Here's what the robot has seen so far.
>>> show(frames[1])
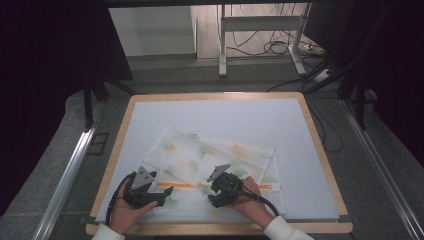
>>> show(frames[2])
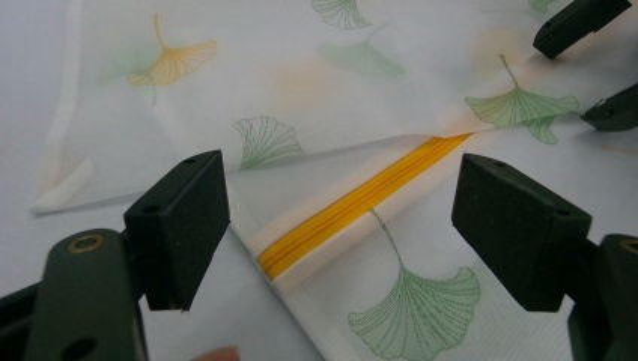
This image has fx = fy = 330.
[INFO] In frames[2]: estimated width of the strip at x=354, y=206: 1.3 cm
